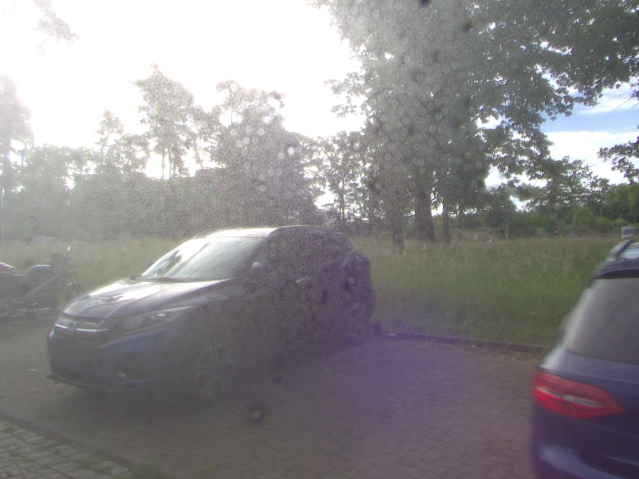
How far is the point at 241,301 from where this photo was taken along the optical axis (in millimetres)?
5038

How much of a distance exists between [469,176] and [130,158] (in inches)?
2561

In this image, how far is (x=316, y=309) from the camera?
19.7ft

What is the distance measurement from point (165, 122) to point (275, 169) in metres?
15.5

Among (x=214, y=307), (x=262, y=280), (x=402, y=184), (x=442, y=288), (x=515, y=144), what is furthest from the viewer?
(x=515, y=144)

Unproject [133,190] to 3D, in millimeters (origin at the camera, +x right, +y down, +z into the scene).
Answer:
(-27906, -7048, 78288)

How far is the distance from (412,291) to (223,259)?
3333 mm

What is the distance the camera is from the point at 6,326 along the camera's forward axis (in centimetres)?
926

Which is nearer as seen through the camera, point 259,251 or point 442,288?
point 259,251

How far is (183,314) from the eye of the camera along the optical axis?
4.53 metres

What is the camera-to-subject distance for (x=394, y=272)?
9406 mm

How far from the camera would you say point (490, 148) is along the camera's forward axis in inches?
1106

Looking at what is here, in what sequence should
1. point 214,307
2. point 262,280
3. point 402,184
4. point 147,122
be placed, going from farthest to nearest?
point 147,122
point 402,184
point 262,280
point 214,307

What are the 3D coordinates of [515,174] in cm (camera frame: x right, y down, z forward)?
(1222, -392, 3182)

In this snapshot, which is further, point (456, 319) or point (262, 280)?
point (456, 319)

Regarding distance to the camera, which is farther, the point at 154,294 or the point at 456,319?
the point at 456,319

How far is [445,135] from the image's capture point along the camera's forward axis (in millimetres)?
30261

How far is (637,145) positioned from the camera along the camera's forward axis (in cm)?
1872

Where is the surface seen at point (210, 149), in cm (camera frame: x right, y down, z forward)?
(-1564, -1237, 7435)

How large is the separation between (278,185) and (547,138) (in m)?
38.0

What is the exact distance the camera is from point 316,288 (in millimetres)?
6021

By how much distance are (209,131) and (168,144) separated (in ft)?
23.9

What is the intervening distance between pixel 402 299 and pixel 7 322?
7228 mm
